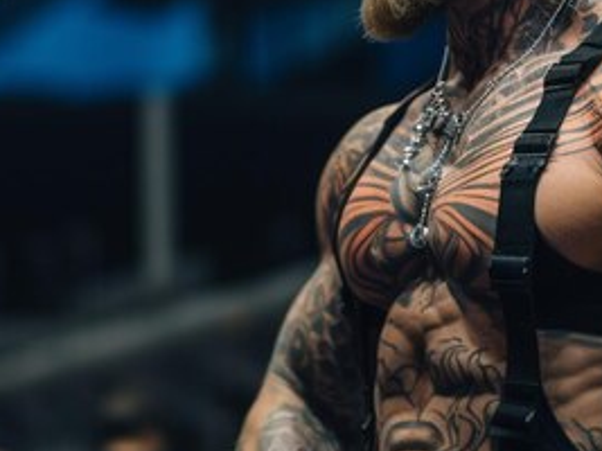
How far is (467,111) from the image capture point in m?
2.84

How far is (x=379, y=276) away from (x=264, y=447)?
0.35m

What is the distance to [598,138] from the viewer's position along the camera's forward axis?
2.55m

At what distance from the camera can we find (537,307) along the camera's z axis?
2.54 m

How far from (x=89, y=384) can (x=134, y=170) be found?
8430 mm

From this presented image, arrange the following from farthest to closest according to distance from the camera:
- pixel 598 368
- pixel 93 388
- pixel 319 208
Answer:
1. pixel 93 388
2. pixel 319 208
3. pixel 598 368

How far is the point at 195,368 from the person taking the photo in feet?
36.8

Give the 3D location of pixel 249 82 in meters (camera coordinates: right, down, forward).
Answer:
(-0.47, -1.31, 18.79)

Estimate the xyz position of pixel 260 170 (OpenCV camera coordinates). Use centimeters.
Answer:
(-39, -53, 1990)

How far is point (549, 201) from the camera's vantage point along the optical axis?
8.29ft

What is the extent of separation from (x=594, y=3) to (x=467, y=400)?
1.91 feet

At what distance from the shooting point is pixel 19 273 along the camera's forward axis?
20.7 metres

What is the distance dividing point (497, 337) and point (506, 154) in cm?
23

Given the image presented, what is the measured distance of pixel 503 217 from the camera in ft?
8.29

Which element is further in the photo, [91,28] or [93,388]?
[91,28]

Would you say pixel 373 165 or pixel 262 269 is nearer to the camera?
pixel 373 165

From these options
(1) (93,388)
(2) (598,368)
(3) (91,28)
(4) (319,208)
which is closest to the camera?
(2) (598,368)

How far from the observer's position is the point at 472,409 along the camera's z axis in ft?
8.60

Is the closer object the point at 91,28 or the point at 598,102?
the point at 598,102

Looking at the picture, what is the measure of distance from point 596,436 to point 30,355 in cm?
1079

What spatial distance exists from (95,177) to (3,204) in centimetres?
94

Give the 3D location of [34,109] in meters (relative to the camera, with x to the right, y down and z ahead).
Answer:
(-2.51, -1.10, 19.50)

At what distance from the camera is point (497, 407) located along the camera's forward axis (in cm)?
258
